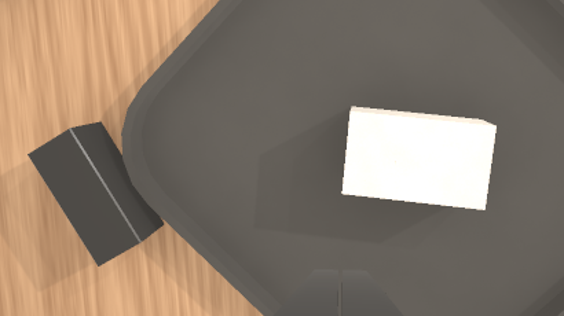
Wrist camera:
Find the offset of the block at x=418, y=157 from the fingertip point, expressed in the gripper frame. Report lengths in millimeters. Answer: right: 40 millimetres, up: 9 millimetres, forward: 116 millimetres
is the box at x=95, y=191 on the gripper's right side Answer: nope
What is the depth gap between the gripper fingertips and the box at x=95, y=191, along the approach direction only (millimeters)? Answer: 127 millimetres
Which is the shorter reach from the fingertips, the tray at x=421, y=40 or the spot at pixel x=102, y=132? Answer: the tray
